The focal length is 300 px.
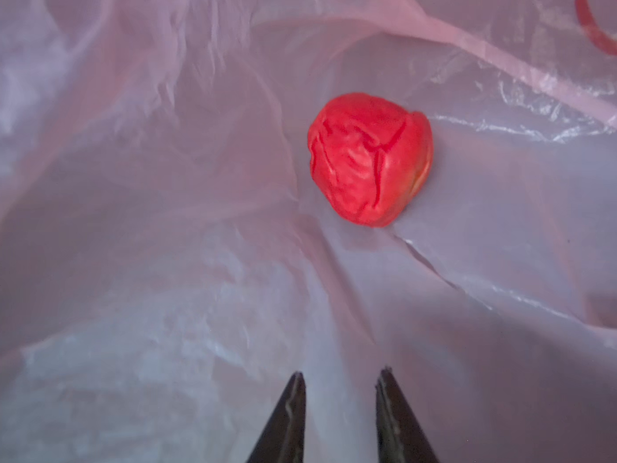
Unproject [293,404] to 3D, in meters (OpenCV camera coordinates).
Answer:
(-0.004, 0.046, 0.088)

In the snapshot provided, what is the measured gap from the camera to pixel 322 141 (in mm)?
167

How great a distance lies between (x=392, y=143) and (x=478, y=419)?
134 millimetres

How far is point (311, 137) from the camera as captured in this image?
174mm

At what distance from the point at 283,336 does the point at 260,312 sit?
0.02 m

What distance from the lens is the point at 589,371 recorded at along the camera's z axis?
132mm

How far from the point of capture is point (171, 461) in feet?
0.57

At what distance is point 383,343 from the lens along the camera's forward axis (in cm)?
16.5

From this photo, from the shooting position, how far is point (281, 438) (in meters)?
0.07

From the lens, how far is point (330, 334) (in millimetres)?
175

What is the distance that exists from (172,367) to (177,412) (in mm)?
24

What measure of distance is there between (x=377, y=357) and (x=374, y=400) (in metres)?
0.02

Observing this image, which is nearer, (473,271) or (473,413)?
(473,413)

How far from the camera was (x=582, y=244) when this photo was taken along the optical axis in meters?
0.15

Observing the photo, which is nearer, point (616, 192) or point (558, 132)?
point (616, 192)

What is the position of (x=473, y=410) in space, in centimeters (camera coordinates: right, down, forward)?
(8.0, 8.1, 14.1)

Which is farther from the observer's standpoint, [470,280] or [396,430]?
[470,280]
